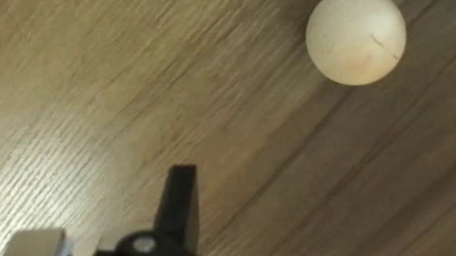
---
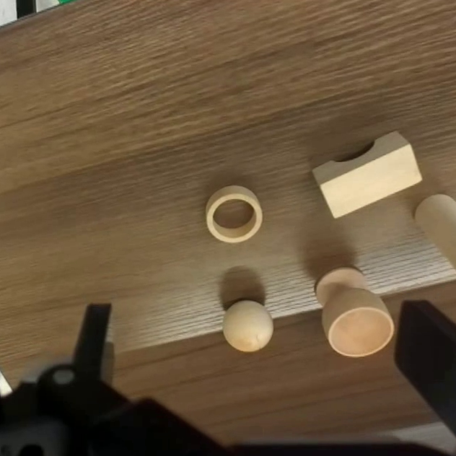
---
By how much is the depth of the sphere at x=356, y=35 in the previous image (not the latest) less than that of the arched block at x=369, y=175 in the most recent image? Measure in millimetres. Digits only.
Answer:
125
